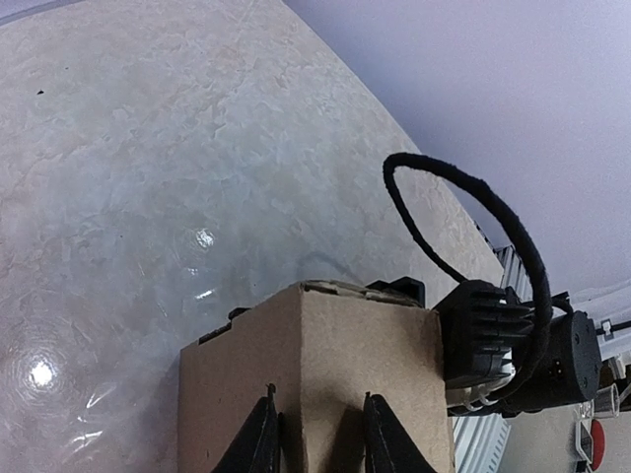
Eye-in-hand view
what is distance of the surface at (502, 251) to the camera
approximately 635 mm
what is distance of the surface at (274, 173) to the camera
approximately 359 mm
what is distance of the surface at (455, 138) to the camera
approximately 587 mm
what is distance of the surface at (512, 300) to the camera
approximately 116 mm
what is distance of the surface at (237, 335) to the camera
approximately 140 mm
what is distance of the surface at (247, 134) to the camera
approximately 359 mm
